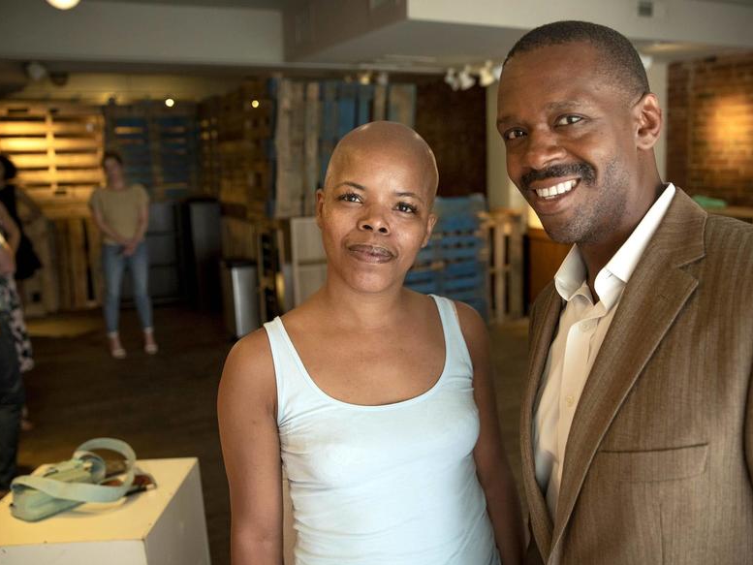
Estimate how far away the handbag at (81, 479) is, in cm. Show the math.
Opposite edges: (10, 493), (136, 461)
Physical span ≈ 39.5 cm
Span in the image = √((136 − 10)² + (493 − 461)²) = 130 px
Focal length ≈ 710 px
Distance from the camera = focal length × physical span / span in the image = 710 × 39.5 / 130 = 215.7 cm
